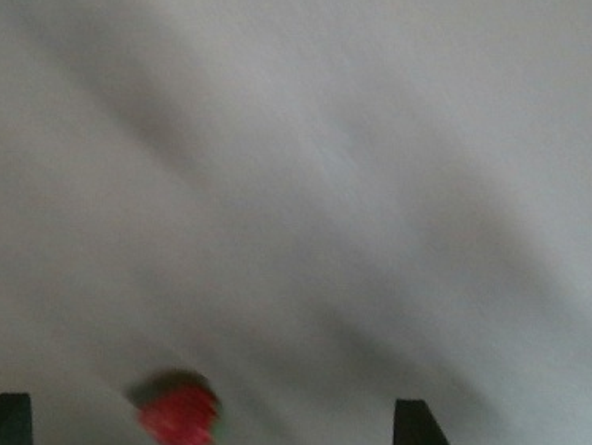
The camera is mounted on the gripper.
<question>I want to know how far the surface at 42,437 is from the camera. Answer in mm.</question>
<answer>274 mm</answer>
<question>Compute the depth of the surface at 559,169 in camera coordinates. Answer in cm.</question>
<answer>28.4 cm</answer>
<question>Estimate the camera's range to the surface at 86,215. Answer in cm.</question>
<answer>23.8 cm</answer>
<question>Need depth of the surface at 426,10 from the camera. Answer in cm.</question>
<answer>23.8 cm</answer>
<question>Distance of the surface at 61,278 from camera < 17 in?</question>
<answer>yes</answer>
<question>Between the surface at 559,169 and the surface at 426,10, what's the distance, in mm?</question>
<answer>100 mm</answer>
